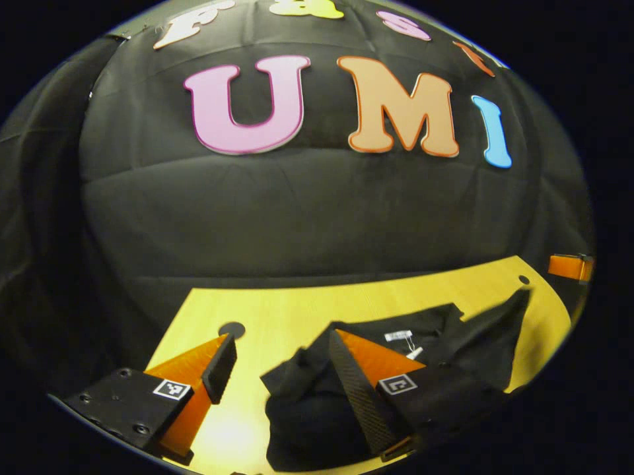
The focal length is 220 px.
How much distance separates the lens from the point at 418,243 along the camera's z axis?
543 mm

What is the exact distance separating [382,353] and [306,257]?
1.502 ft

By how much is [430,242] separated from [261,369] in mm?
549

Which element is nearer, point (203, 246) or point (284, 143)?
point (284, 143)

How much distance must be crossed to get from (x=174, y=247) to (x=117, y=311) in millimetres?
395

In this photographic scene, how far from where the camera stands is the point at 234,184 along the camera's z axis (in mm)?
451

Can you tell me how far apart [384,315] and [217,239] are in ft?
1.46

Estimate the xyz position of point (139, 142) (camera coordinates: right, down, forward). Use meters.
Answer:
(-0.476, -0.312, 0.365)

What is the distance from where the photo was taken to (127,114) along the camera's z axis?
31.1 cm

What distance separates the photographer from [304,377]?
0.22m

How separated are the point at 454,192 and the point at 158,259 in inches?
35.07

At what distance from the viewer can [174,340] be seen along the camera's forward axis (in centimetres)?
28.0

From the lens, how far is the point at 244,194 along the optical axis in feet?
1.52

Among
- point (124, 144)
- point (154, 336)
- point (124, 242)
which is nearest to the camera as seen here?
point (124, 144)

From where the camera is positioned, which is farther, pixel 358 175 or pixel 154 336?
pixel 154 336

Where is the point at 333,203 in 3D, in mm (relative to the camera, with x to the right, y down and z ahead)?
(42, -91, 494)

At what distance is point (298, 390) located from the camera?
0.672ft

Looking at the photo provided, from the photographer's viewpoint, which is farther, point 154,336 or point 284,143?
point 154,336

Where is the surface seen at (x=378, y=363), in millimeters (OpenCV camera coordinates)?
(38, 78, 93)

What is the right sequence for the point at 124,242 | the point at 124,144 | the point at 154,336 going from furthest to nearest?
the point at 154,336 > the point at 124,242 > the point at 124,144

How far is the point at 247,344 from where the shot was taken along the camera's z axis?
0.30 meters

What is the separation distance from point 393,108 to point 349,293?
0.51 metres

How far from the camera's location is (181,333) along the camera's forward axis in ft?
0.99
